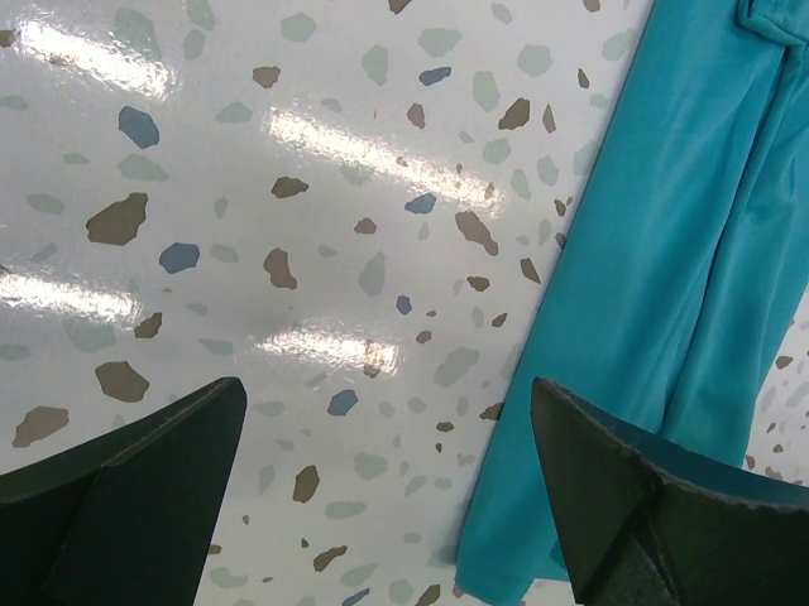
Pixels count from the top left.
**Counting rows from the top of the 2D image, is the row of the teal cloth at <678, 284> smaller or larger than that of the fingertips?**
The row number is smaller for the teal cloth at <678, 284>.

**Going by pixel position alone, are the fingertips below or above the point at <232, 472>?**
In the picture, the fingertips are above the point at <232, 472>.

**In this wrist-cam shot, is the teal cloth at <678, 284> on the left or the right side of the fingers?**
Right for the teal cloth at <678, 284>.

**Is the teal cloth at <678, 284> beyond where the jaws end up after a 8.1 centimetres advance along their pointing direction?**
yes

